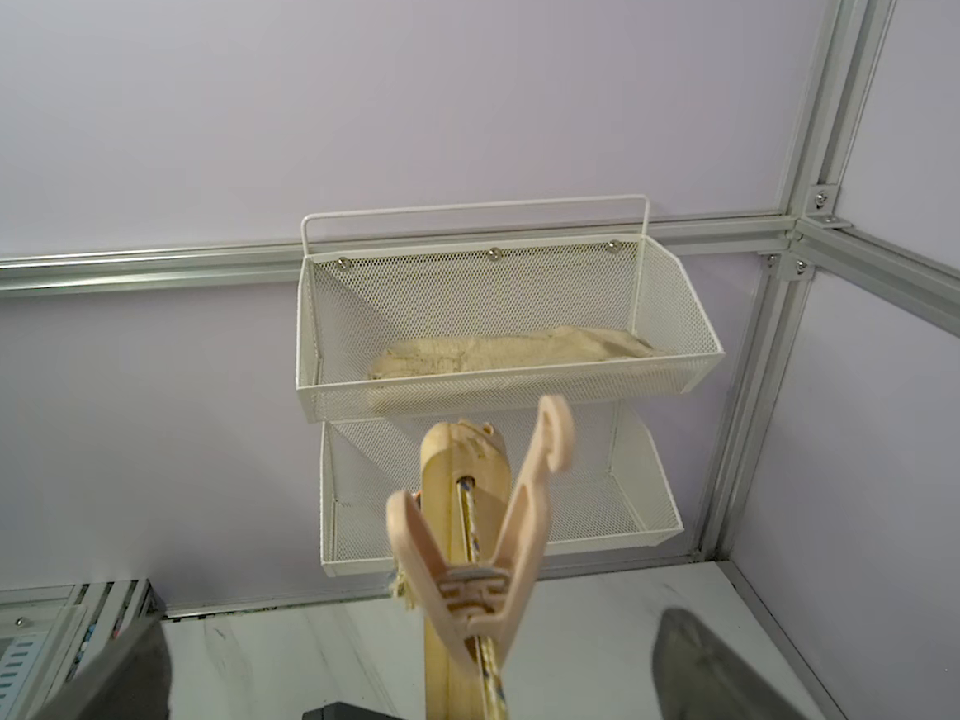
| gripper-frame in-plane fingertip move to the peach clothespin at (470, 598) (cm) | right by 1.5, down by 2.2 |
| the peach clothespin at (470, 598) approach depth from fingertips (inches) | 1.0 |
